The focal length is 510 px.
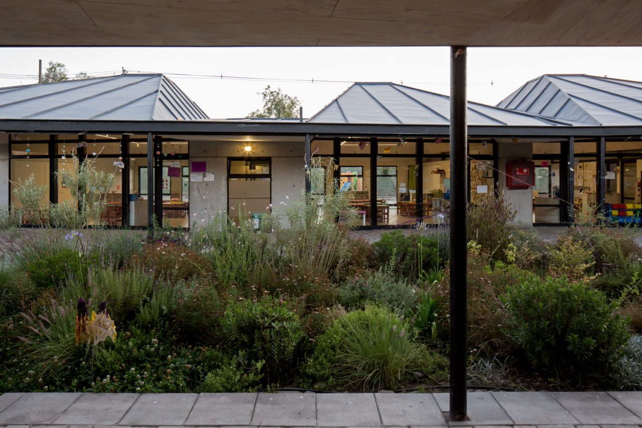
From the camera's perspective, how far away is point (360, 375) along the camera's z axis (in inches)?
158

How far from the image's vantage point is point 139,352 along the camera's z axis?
4.27 metres

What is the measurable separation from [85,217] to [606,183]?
19246 millimetres

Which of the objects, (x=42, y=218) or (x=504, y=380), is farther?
(x=42, y=218)

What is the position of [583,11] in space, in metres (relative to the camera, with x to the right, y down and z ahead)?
(1.55, -1.20, 3.04)

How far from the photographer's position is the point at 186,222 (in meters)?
16.4

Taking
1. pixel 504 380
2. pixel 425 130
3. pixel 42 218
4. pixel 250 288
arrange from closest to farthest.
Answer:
pixel 504 380 < pixel 250 288 < pixel 42 218 < pixel 425 130

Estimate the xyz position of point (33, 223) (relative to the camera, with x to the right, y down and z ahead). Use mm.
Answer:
(-3820, 120, 6844)

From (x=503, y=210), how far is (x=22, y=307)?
20.5 feet

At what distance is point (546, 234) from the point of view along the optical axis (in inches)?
557

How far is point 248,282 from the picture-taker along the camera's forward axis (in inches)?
216

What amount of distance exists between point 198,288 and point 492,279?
3.05 metres

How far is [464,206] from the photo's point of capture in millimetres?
3426

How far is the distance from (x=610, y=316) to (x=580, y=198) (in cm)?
1676

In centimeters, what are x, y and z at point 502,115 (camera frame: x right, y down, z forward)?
(548, -296, 1551)

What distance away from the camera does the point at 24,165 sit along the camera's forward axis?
16.5 meters

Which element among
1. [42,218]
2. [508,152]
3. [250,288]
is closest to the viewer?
[250,288]

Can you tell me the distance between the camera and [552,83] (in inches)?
811

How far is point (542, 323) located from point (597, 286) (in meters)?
3.05

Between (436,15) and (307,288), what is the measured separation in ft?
10.3

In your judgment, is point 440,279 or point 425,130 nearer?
point 440,279

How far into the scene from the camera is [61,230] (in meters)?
6.77

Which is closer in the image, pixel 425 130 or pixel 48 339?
pixel 48 339
